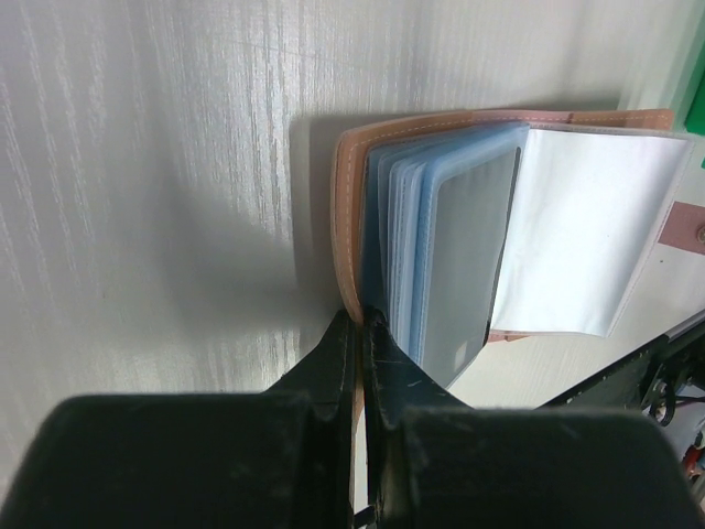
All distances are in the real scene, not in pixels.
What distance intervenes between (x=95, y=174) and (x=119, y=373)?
53 mm

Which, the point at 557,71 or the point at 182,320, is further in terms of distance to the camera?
the point at 557,71

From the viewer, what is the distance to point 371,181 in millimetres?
114

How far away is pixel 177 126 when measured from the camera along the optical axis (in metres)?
0.094

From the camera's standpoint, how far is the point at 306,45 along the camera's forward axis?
10.1 cm

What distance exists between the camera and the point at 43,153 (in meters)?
0.083

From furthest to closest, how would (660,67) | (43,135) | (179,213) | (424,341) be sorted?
(660,67) > (424,341) > (179,213) > (43,135)

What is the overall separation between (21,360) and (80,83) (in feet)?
0.210

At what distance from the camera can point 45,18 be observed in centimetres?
7.5

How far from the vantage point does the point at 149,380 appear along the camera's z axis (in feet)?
0.390

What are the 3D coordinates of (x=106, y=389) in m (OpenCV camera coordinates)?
(-0.067, 0.033, 0.113)

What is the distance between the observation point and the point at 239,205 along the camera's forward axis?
11.0cm

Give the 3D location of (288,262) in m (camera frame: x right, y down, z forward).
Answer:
(-0.021, -0.001, 0.127)

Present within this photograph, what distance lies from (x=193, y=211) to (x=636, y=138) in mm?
143

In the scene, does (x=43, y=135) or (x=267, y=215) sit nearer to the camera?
(x=43, y=135)

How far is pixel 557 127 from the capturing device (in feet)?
0.481

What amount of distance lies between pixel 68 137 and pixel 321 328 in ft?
0.295
